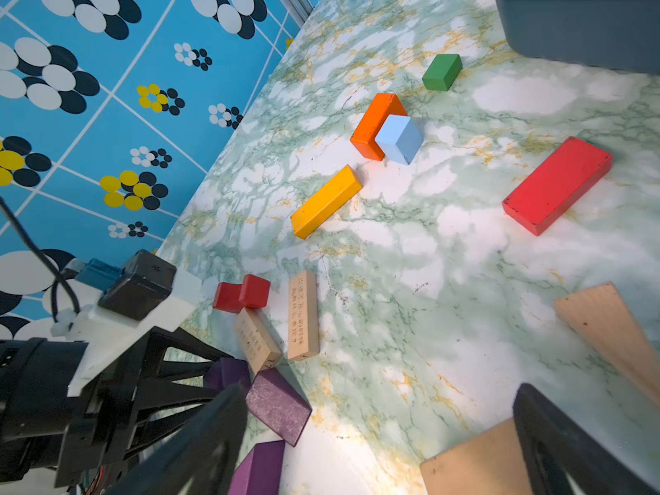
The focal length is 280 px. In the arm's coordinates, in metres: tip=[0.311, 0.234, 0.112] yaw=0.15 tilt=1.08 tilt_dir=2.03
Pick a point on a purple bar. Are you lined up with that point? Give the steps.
Purple bar: pixel (229, 372)
Going straight down, the gripper lands at: (454, 408)
Gap right in the picture ≈ -0.211 m
Gap up in the picture ≈ 0.029 m
Picture right, in the arm's axes = (cos(yaw), sin(yaw)) = (cos(0.15), sin(0.15)) = (0.989, 0.149)
Picture up, in the arm's axes = (-sin(yaw), cos(yaw)) = (-0.149, 0.989)
Move = gap right · picture right + gap up · picture up = -0.211 · (0.989, 0.149) + 0.029 · (-0.149, 0.989) = (-0.213, -0.003) m
Target = tip + move = (0.311, 0.234) + (-0.213, -0.003) = (0.098, 0.231) m
Distance to move = √((-0.213)² + (-0.003)²) = 0.213 m
Lined up (within 0.02 m)? 0.213 ≥ 0.02, so no
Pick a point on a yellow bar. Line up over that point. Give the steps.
Yellow bar: pixel (344, 186)
Going straight down, the gripper lands at: (454, 408)
Gap right in the picture ≈ -0.083 m
Gap up in the picture ≈ 0.188 m
Picture right, in the arm's axes = (cos(yaw), sin(yaw)) = (cos(0.15), sin(0.15)) = (0.989, 0.149)
Picture up, in the arm's axes = (-sin(yaw), cos(yaw)) = (-0.149, 0.989)
Move = gap right · picture right + gap up · picture up = -0.083 · (0.989, 0.149) + 0.188 · (-0.149, 0.989) = (-0.110, 0.174) m
Target = tip + move = (0.311, 0.234) + (-0.110, 0.174) = (0.201, 0.408) m
Distance to move = √((-0.110)² + 0.174²) = 0.206 m
Lined up to begin with (within 0.02 m)? 0.206 ≥ 0.02, so no
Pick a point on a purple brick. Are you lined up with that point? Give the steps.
Purple brick: pixel (275, 403)
Going straight down, the gripper lands at: (454, 408)
Gap right in the picture ≈ -0.145 m
Gap up in the picture ≈ 0.004 m
Picture right, in the arm's axes = (cos(yaw), sin(yaw)) = (cos(0.15), sin(0.15)) = (0.989, 0.149)
Picture up, in the arm's axes = (-sin(yaw), cos(yaw)) = (-0.149, 0.989)
Move = gap right · picture right + gap up · picture up = -0.145 · (0.989, 0.149) + 0.004 · (-0.149, 0.989) = (-0.144, -0.018) m
Target = tip + move = (0.311, 0.234) + (-0.144, -0.018) = (0.167, 0.216) m
Distance to move = √((-0.144)² + (-0.018)²) = 0.145 m
Lined up (within 0.02 m)? 0.145 ≥ 0.02, so no
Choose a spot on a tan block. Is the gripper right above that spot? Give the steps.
Tan block: pixel (303, 303)
Going straight down, the gripper lands at: (454, 408)
Gap right in the picture ≈ -0.126 m
Gap up in the picture ≈ 0.080 m
Picture right, in the arm's axes = (cos(yaw), sin(yaw)) = (cos(0.15), sin(0.15)) = (0.989, 0.149)
Picture up, in the arm's axes = (-sin(yaw), cos(yaw)) = (-0.149, 0.989)
Move = gap right · picture right + gap up · picture up = -0.126 · (0.989, 0.149) + 0.080 · (-0.149, 0.989) = (-0.137, 0.060) m
Target = tip + move = (0.311, 0.234) + (-0.137, 0.060) = (0.174, 0.294) m
Distance to move = √((-0.137)² + 0.060²) = 0.150 m
Lined up (within 0.02 m)? 0.150 ≥ 0.02, so no
